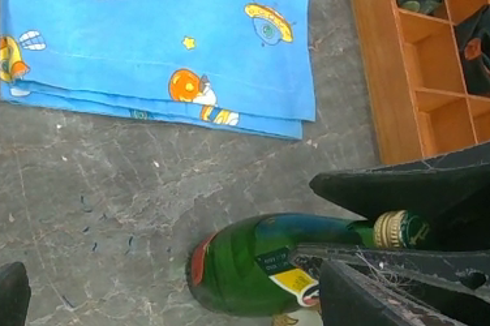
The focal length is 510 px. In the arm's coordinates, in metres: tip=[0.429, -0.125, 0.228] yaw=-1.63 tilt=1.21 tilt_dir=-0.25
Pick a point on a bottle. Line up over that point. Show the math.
Bottle: at (241, 274)
Where the gripper would land: (31, 317)
Gap right in the image ≈ 0.115 m
Gap up in the image ≈ 0.025 m
Image right, in the arm's axes = (cos(yaw), sin(yaw)) = (cos(-1.63), sin(-1.63)) = (-0.059, -0.998)
Image up, in the arm's axes = (-sin(yaw), cos(yaw)) = (0.998, -0.059)
Move = gap right × image right + gap up × image up = 0.115 × (-0.059, -0.998) + 0.025 × (0.998, -0.059) = (0.018, -0.116) m
Target = tip + move = (0.429, -0.125) + (0.018, -0.116) = (0.447, -0.241) m
Distance to move = √(0.018² + (-0.116)²) = 0.117 m
Lined up before the move (within 0.02 m)? 0.117 ≥ 0.02, so no
